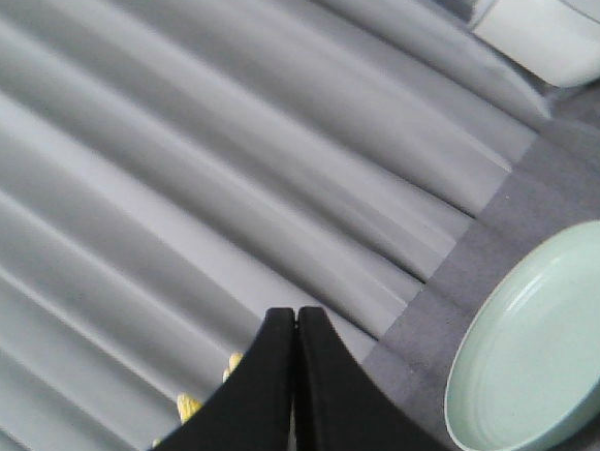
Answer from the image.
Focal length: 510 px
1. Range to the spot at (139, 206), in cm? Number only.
84.4
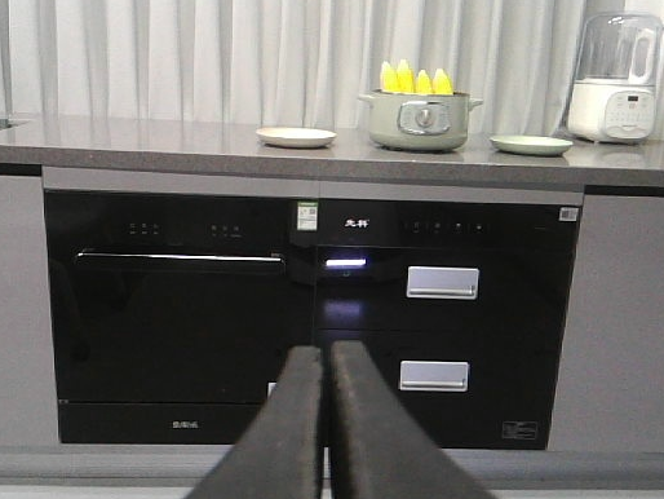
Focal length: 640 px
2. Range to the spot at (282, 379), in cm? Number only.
10.1
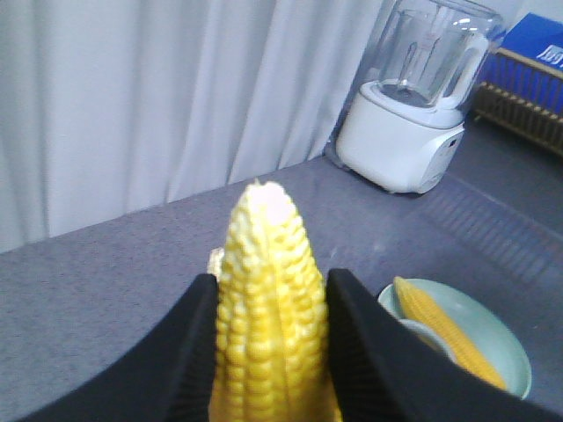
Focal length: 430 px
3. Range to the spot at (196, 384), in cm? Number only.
6.8
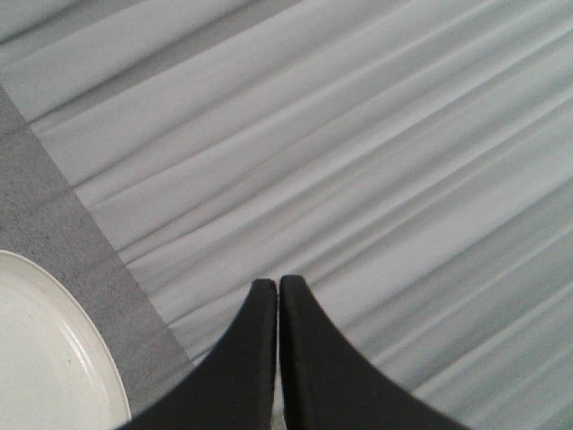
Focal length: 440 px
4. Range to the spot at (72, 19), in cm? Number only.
71.3
